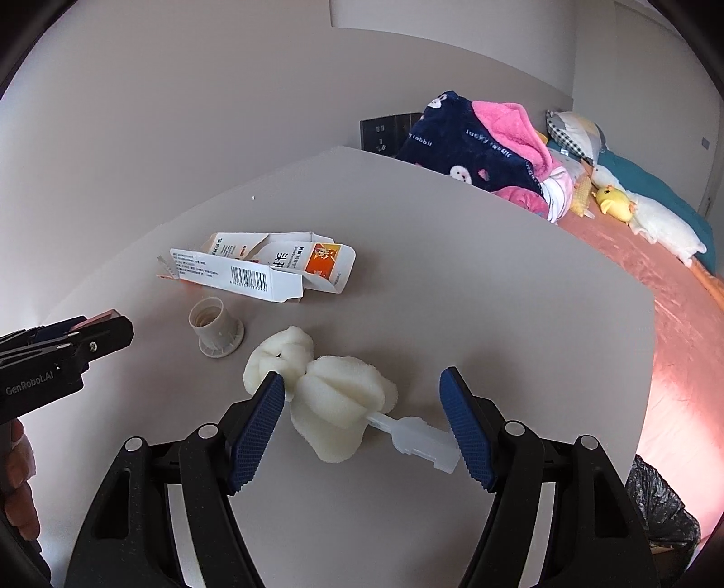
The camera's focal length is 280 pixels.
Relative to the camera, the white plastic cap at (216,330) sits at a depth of fourteen centimetres.
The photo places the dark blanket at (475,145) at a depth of thirty-seven centimetres.
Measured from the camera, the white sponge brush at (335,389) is eleven centimetres away.
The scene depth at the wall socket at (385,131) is forty-five centimetres.
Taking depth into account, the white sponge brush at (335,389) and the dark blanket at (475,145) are forty-four centimetres apart.
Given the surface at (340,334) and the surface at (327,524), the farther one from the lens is the surface at (340,334).
